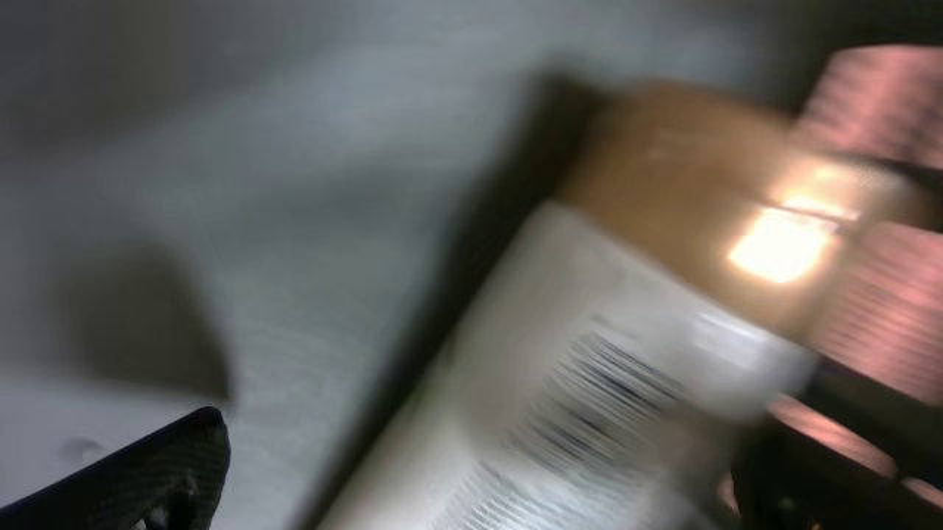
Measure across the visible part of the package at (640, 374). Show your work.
Physical size ≈ 5.0 cm
Opposite edges: (495, 270), (733, 441)
Apparent size = sqrt((733 - 495)^2 + (441 - 270)^2) = 293 px
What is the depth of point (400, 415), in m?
0.099
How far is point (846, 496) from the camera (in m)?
0.064
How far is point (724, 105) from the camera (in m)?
0.072
